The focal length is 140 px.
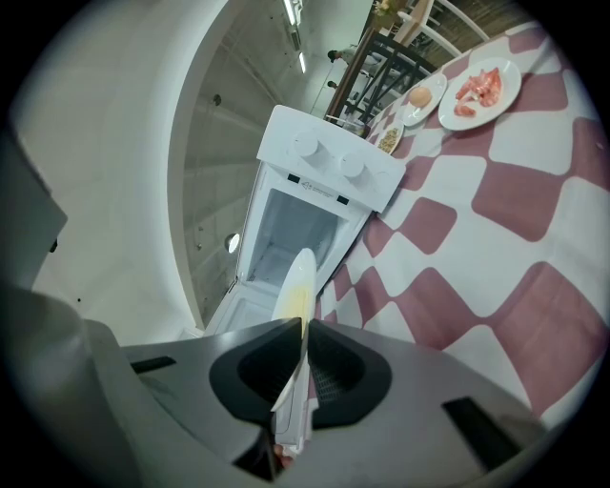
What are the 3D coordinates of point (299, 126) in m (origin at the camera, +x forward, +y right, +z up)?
(0.176, -0.006, 0.175)

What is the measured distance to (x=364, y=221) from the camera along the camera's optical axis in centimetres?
27.8

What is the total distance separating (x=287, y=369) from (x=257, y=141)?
163.02 inches

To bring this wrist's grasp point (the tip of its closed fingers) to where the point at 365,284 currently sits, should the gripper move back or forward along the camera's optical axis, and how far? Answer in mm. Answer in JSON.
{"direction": "forward", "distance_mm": 122}

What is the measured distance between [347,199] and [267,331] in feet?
0.82

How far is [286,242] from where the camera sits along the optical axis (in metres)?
0.60

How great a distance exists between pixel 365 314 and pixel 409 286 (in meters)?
0.08

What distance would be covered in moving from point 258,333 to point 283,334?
1.6cm

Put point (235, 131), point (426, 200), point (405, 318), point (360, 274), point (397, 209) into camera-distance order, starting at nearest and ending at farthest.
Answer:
point (405, 318) → point (426, 200) → point (397, 209) → point (360, 274) → point (235, 131)

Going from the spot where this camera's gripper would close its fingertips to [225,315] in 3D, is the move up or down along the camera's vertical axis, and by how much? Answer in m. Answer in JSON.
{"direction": "down", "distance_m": 0.121}

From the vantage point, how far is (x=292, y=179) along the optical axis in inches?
9.85

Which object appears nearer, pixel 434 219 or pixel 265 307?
pixel 434 219

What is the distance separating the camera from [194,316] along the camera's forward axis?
2403mm

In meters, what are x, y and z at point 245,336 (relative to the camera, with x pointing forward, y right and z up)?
(0.068, -0.032, -0.050)

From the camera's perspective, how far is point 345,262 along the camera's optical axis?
0.33 metres

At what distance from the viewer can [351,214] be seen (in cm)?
27.4

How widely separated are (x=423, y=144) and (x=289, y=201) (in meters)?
0.43

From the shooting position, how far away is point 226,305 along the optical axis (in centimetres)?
32.7

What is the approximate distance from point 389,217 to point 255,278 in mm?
387

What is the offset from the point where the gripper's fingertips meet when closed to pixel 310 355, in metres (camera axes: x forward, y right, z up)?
(-0.012, 0.012, -0.032)

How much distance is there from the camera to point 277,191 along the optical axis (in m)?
0.29

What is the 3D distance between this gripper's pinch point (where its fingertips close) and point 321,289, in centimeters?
31.2

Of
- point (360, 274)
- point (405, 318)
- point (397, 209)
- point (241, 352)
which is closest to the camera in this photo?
point (241, 352)

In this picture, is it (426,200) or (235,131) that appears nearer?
(426,200)

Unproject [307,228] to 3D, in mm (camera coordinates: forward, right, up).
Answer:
(565, 14, 67)

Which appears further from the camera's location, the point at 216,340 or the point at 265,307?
the point at 265,307

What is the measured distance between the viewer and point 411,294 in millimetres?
135
